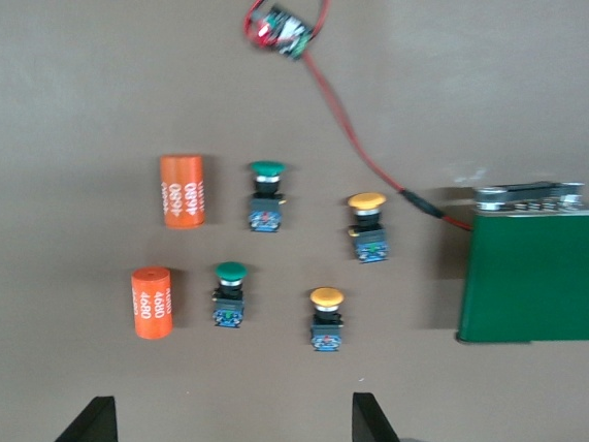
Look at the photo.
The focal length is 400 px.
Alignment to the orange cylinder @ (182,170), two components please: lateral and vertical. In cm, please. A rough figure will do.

8 centimetres to the left; 13 centimetres up

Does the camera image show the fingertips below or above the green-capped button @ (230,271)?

below

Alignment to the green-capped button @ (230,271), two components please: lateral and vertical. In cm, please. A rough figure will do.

3 centimetres to the left; 1 centimetre up

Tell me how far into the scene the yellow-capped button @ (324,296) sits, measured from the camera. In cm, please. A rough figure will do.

49 centimetres

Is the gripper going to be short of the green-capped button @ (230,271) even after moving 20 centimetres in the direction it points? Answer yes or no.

yes

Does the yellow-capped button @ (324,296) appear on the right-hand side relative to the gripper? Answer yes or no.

yes

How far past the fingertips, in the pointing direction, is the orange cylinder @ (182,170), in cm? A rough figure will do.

28 centimetres

